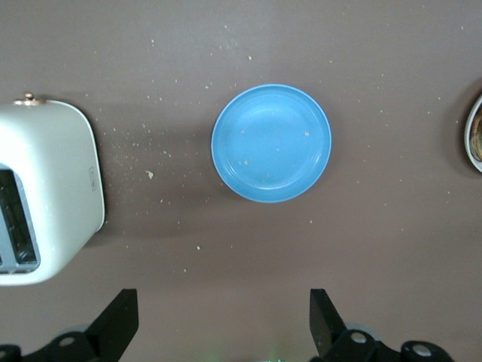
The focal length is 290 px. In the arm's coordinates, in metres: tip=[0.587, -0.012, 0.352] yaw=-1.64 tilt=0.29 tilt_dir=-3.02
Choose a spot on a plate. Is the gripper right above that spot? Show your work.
Plate: pixel (272, 141)
Going straight down, the gripper lands at: (225, 145)
Gap right in the image ≈ 0.080 m
Gap up in the image ≈ 0.004 m
Image right, in the arm's axes = (cos(yaw), sin(yaw)) = (cos(-1.64), sin(-1.64)) = (-0.069, -0.998)
Image up, in the arm's axes = (-sin(yaw), cos(yaw)) = (0.998, -0.069)
Move = gap right × image right + gap up × image up = 0.080 × (-0.069, -0.998) + 0.004 × (0.998, -0.069) = (-0.002, -0.080) m
Target = tip + move = (0.587, -0.012) + (-0.002, -0.080) = (0.585, -0.092) m
Distance to move = √((-0.002)² + (-0.080)²) = 0.080 m
Lined up (within 0.02 m)? 0.080 ≥ 0.02, so no
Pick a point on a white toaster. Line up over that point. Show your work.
White toaster: pixel (53, 211)
Going straight down, the gripper lands at: (225, 145)
Gap right in the image ≈ -0.214 m
Gap up in the image ≈ -0.040 m
Image right, in the arm's axes = (cos(yaw), sin(yaw)) = (cos(-1.64), sin(-1.64)) = (-0.069, -0.998)
Image up, in the arm's axes = (-sin(yaw), cos(yaw)) = (0.998, -0.069)
Move = gap right × image right + gap up × image up = -0.214 × (-0.069, -0.998) + (-0.040) × (0.998, -0.069) = (-0.025, 0.216) m
Target = tip + move = (0.587, -0.012) + (-0.025, 0.216) = (0.562, 0.204) m
Distance to move = √((-0.025)² + 0.216²) = 0.217 m
Already lined up (within 0.02 m)? 0.217 ≥ 0.02, so no
